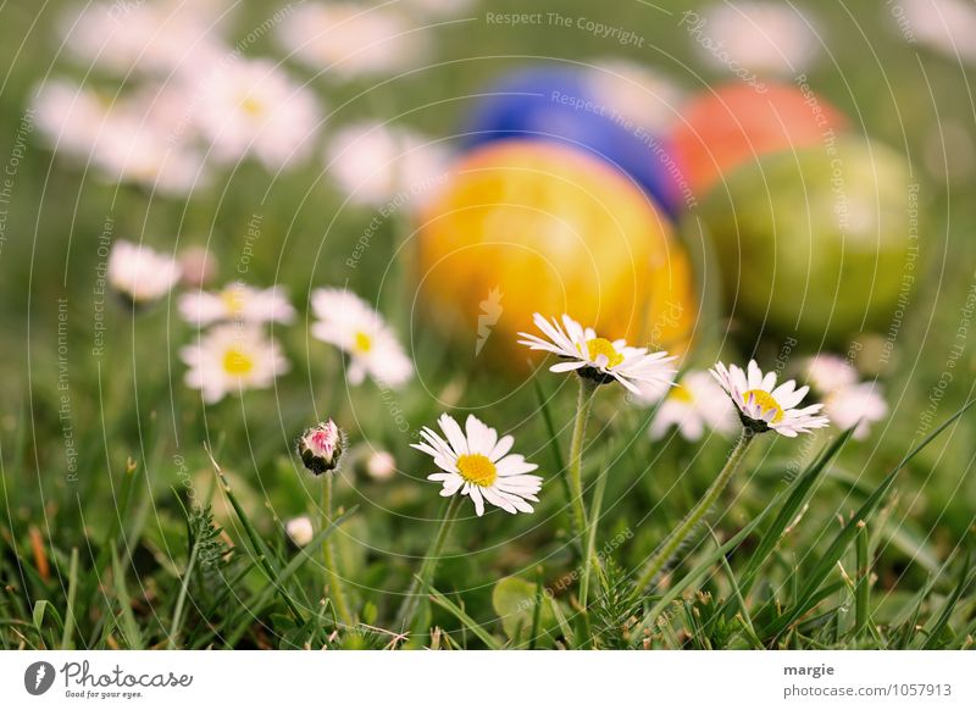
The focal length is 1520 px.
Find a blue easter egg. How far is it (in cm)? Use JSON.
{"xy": [575, 125], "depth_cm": 29.9}
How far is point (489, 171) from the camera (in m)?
0.274
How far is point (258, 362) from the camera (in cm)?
25.7
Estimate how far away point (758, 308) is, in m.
0.284
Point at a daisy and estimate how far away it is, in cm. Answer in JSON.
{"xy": [599, 355], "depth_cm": 20.5}
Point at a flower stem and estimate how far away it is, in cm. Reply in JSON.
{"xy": [578, 458], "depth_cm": 21.5}
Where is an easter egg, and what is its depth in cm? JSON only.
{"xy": [549, 253], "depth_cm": 26.5}
